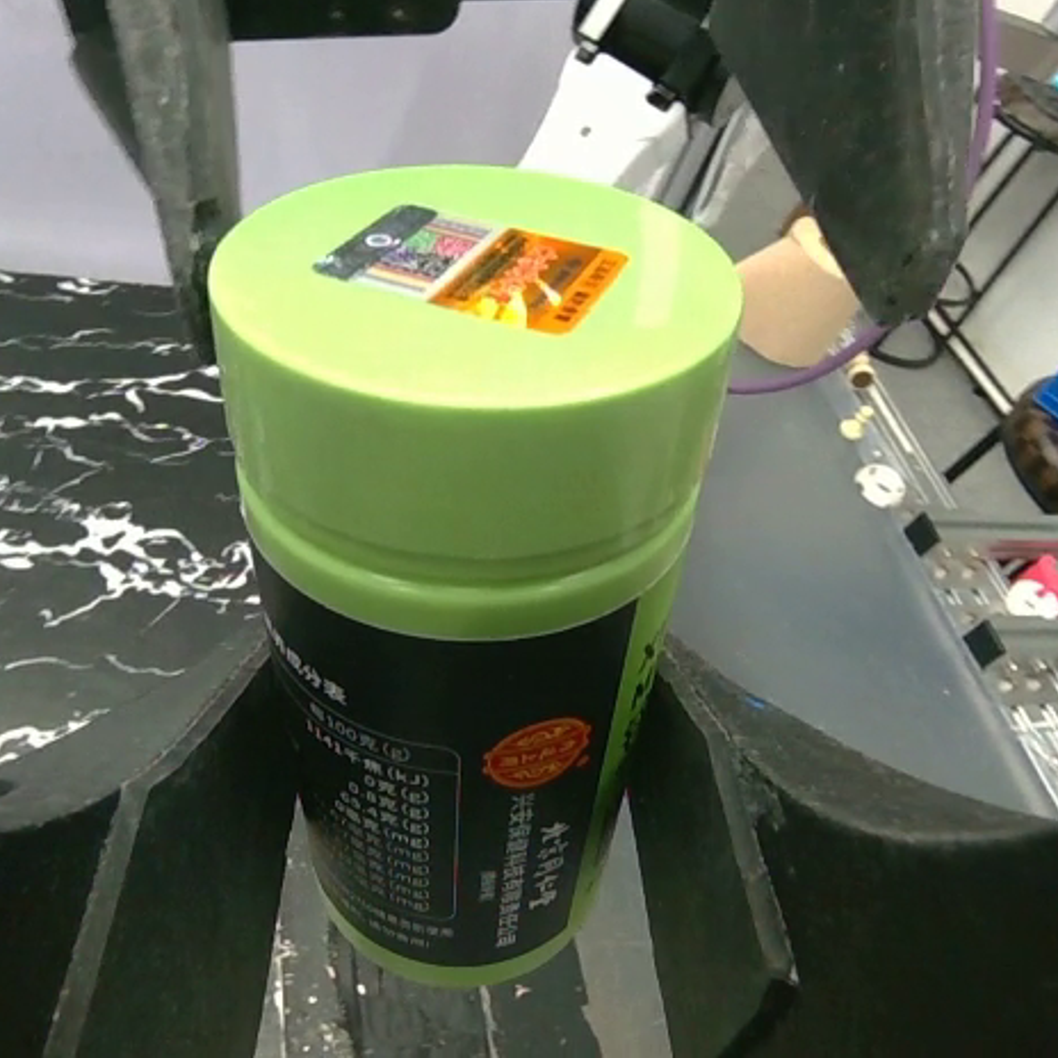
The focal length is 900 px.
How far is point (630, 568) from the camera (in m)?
0.082
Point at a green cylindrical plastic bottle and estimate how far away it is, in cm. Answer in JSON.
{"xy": [473, 356], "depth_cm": 6.9}
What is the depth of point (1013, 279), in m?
2.395
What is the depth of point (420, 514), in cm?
7.1
